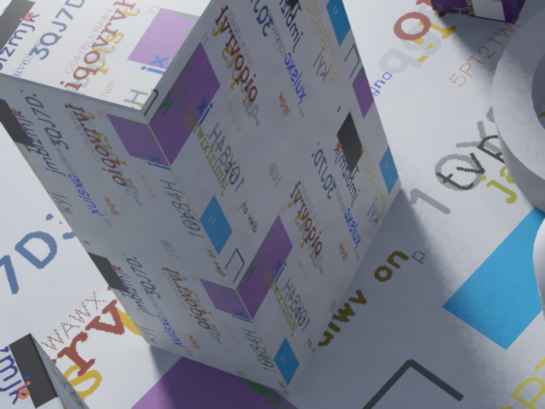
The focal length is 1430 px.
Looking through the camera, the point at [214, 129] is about 42 centimeters away.
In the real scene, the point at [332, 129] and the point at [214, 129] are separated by 8 centimeters, point to point.
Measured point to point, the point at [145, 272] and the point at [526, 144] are 15 centimeters apart.
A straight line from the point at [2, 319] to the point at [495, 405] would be 20 centimeters long.
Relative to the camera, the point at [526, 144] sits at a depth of 53 centimeters.
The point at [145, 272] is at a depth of 49 centimeters.
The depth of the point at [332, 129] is 49 centimeters.
